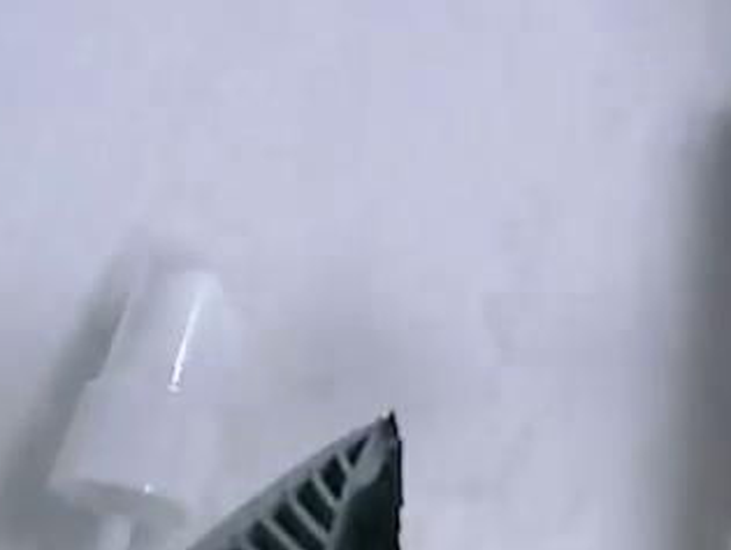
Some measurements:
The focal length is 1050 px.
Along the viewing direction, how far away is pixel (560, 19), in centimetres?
Estimated at 24.2 centimetres.
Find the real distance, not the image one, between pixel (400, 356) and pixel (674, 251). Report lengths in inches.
Approximately 2.5 inches.
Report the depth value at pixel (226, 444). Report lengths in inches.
Close to 7.4 inches.
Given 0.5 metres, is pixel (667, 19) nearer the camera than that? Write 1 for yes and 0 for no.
1
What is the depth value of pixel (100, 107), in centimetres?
About 21.7 centimetres from the camera.
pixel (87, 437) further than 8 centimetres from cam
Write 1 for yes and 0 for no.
1
